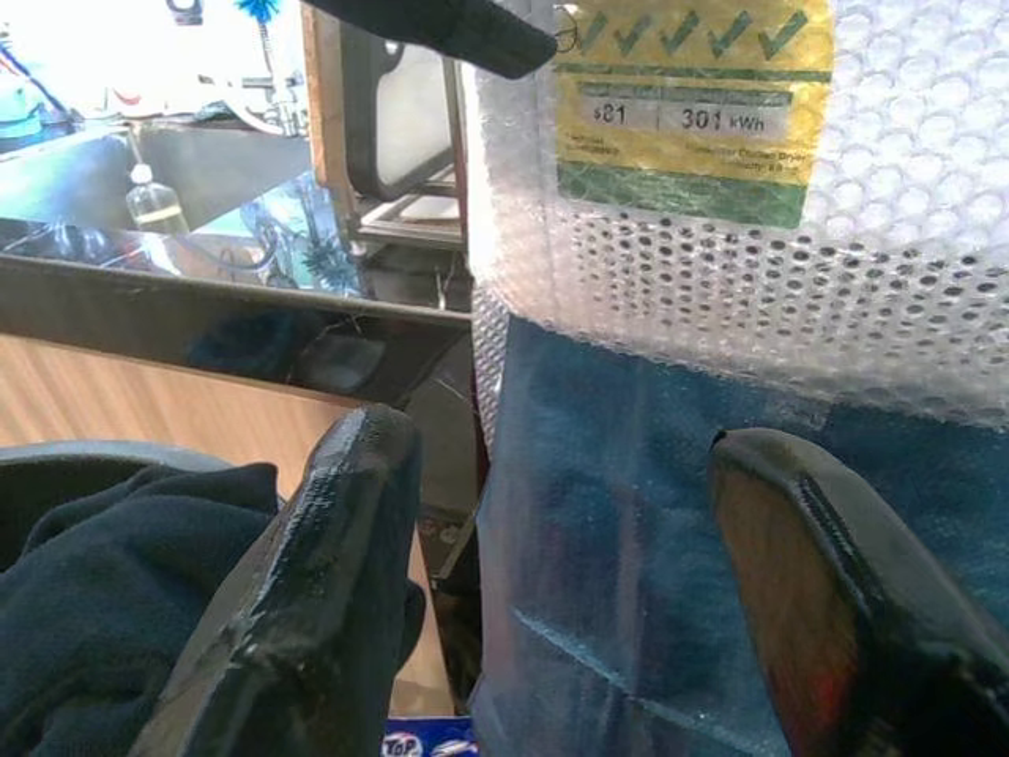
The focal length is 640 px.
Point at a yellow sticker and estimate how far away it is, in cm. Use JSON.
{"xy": [691, 106], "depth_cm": 19.3}
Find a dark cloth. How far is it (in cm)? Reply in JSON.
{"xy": [114, 579], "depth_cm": 12.8}
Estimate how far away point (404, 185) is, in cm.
45.1
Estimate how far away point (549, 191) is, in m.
0.243
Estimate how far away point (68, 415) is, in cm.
76.0
